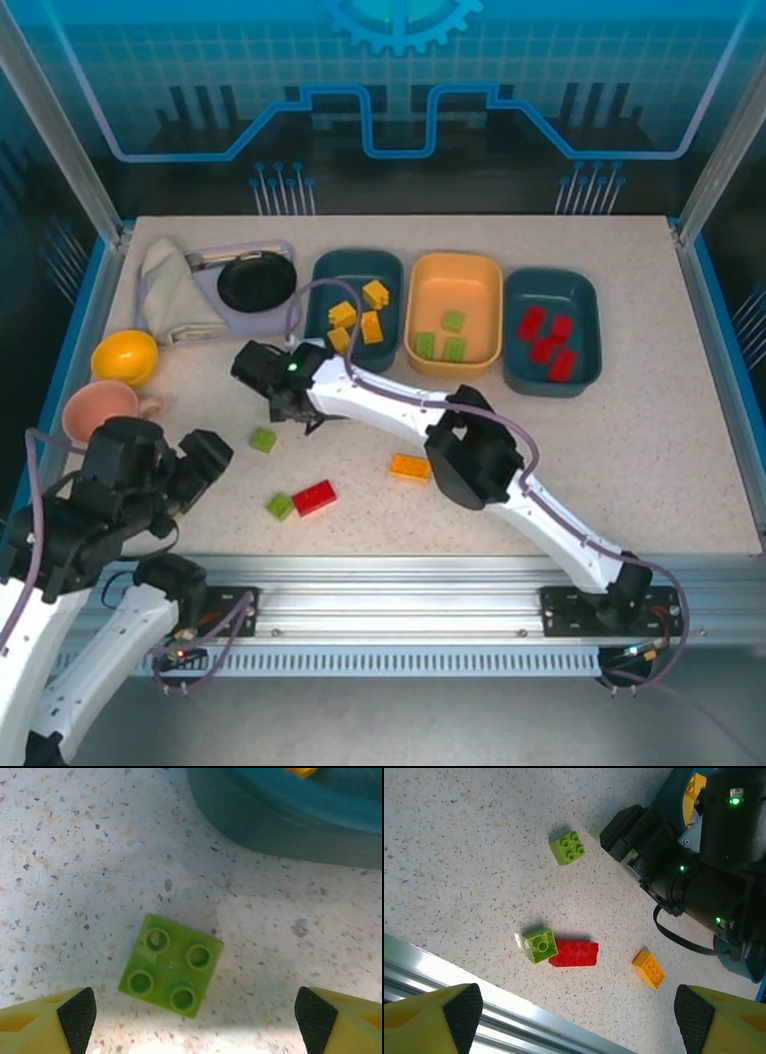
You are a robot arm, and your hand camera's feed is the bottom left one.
The gripper is lined up with the light green square brick near (171, 965) once it moves 0.3in left and 0.7in up.
The picture puts the light green square brick near (171, 965) at a depth of 3.4in.
